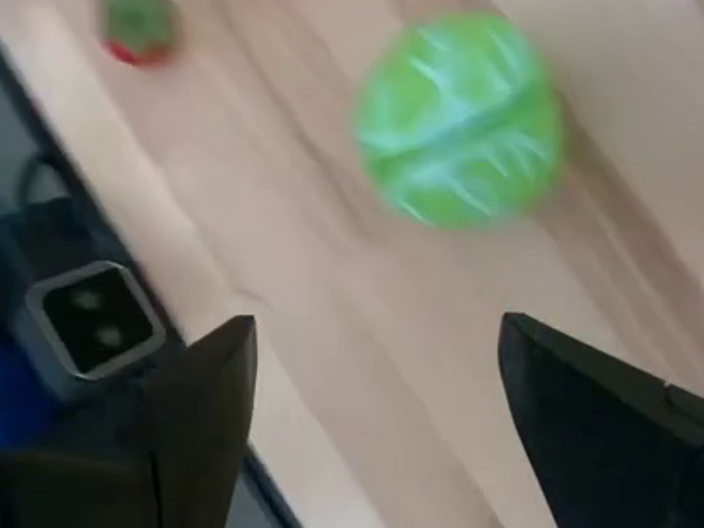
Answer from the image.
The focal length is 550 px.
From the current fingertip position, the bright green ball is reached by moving 0.02 m to the right, 0.04 m up and 0.03 m forward.
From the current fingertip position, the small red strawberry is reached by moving 0.08 m to the left, 0.07 m up and 0.12 m forward.
